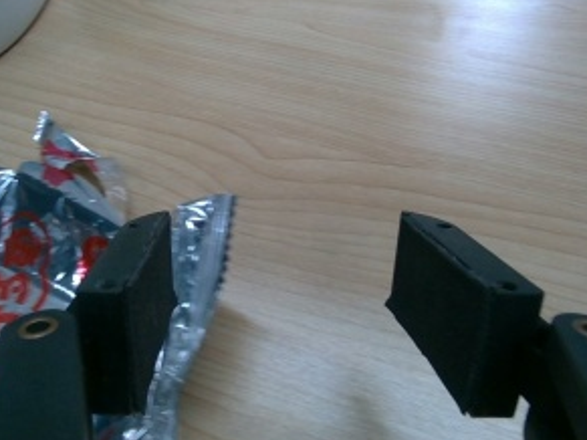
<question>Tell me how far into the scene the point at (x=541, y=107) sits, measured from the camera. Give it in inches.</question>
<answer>The camera is 8.4 inches from the point at (x=541, y=107).</answer>
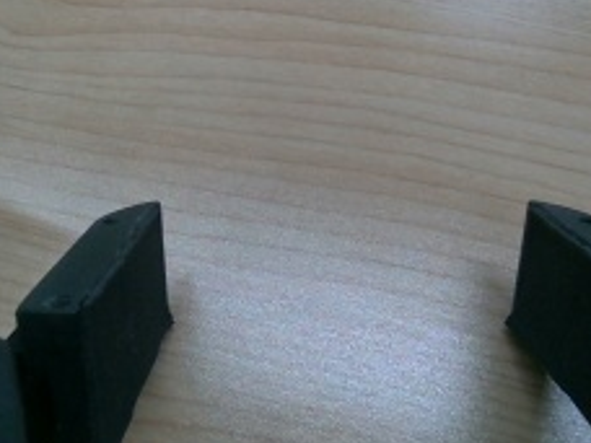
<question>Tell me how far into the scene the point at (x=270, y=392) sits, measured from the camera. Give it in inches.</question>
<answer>The camera is 4.0 inches from the point at (x=270, y=392).</answer>
